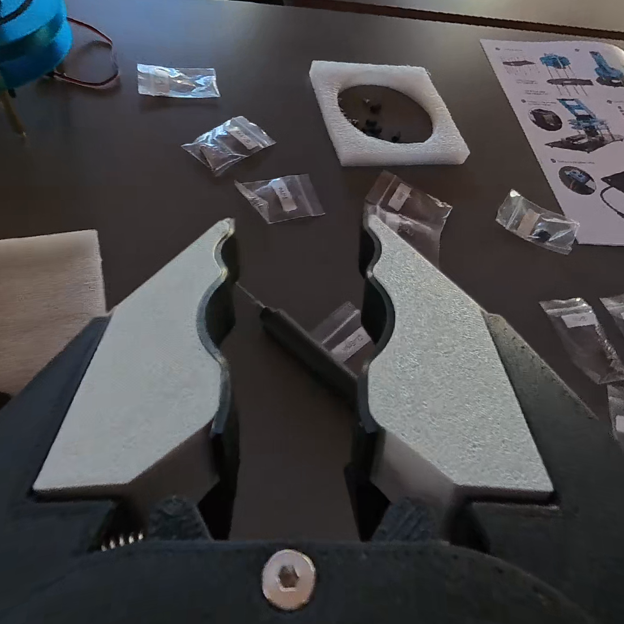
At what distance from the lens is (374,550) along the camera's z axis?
0.184ft

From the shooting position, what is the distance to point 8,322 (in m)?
0.243

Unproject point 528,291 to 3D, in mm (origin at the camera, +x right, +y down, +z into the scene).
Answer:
(158, -18, 338)

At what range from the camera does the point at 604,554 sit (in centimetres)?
6.0

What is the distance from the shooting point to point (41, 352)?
24.1 cm

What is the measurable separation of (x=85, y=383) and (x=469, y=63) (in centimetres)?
52.4

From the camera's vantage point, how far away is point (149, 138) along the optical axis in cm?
32.4

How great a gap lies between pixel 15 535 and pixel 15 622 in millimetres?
13

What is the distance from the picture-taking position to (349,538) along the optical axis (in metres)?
0.240

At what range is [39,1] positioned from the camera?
0.257 meters

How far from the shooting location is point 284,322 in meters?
0.269

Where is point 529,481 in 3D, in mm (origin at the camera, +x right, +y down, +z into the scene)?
(30, 23, 67)

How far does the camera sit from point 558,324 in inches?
12.98

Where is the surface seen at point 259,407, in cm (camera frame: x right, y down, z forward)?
(-2.9, 4.9, 25.8)
